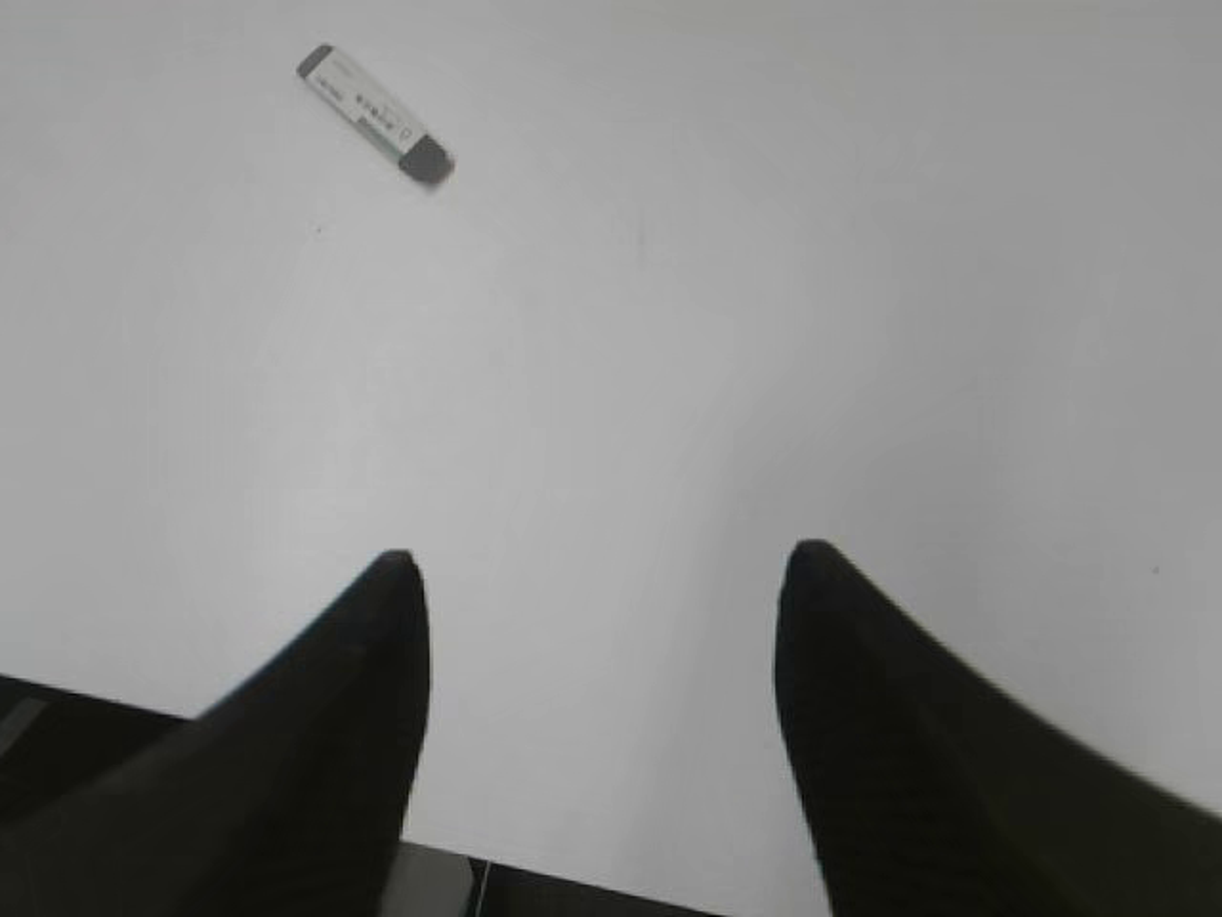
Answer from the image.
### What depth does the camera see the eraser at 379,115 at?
33.4 cm

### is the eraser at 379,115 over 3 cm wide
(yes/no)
no

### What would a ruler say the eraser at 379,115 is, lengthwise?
6.3 cm

